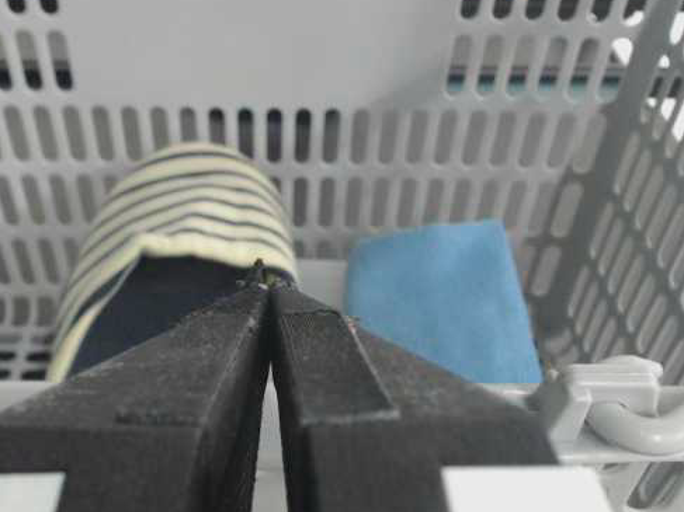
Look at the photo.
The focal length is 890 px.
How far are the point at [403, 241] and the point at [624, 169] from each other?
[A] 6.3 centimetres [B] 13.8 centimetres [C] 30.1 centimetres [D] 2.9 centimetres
B

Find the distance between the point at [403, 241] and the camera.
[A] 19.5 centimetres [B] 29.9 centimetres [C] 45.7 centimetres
C

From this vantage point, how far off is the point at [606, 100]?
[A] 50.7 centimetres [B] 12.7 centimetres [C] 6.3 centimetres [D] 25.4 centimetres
A

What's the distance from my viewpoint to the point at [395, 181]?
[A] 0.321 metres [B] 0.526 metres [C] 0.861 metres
B

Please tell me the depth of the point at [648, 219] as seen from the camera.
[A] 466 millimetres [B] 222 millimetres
A

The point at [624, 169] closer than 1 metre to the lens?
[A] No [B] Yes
B

